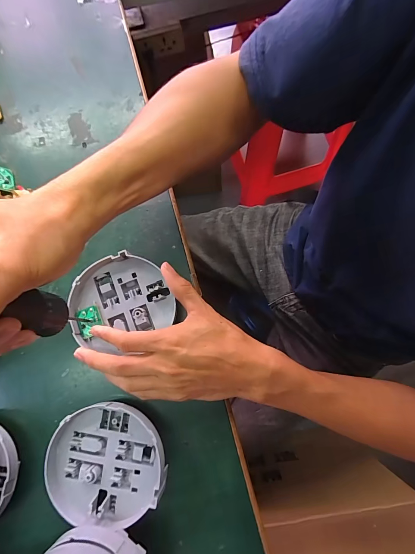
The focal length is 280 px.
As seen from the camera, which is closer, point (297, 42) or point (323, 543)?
point (297, 42)

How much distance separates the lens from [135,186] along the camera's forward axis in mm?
226

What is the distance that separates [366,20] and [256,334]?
2.656 feet

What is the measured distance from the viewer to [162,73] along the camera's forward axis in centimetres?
77.3

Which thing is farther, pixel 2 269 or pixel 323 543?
pixel 323 543

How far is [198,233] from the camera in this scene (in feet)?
1.966

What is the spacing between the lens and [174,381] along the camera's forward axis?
0.801 feet

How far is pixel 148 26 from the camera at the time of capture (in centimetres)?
69.3

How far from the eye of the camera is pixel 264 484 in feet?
2.010

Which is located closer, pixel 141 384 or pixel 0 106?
pixel 141 384

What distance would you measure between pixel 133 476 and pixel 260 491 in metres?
0.490

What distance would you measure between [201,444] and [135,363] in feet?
0.345

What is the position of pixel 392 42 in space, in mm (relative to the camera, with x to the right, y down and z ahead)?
(128, -159, 195)

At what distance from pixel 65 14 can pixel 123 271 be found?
374 mm

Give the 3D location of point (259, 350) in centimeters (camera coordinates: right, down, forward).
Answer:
(5.0, 7.1, 25.2)

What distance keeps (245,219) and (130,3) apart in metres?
0.377

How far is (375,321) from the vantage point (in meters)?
0.346

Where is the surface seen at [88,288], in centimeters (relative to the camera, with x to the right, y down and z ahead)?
(-12.3, 1.4, 30.0)

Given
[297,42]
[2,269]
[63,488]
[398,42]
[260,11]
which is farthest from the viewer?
[260,11]

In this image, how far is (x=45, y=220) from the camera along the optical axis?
162 mm

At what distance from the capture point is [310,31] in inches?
8.54

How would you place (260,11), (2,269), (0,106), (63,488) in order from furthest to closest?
(260,11)
(0,106)
(63,488)
(2,269)

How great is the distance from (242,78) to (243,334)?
0.764ft
